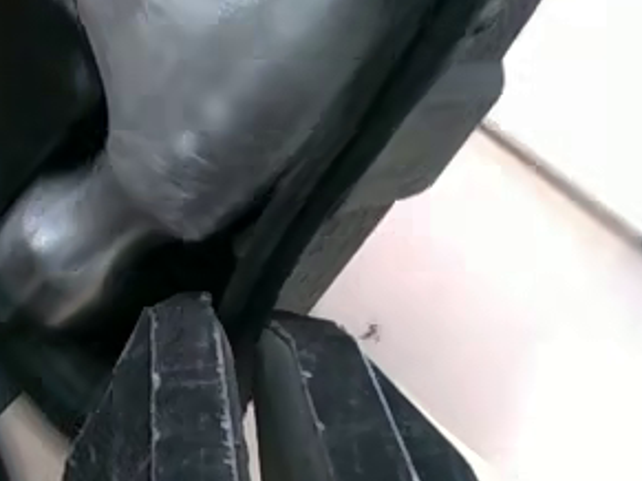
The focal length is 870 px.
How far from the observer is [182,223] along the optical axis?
0.360 ft

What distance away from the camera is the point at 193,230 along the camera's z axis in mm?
110

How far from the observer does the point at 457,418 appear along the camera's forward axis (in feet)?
0.653

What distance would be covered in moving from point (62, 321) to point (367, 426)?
7.6cm

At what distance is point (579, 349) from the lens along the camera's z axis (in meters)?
0.234

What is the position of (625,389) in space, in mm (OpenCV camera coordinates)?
(76, 38, 232)

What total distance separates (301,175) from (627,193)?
20.8cm

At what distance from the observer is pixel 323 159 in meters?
0.095

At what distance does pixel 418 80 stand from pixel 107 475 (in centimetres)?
4.7

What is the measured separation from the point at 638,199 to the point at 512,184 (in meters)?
0.039

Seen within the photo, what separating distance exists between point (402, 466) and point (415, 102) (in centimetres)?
3.6

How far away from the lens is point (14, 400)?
0.462ft

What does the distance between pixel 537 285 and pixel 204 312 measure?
0.550 ft

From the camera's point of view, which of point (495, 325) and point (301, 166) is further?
point (495, 325)

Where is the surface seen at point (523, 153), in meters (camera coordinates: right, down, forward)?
(0.062, -0.027, 0.287)

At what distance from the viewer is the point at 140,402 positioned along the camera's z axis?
76mm

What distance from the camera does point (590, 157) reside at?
0.281 meters

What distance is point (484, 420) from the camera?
0.202 metres

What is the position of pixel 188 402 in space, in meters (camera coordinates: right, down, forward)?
(-0.011, 0.014, 0.074)
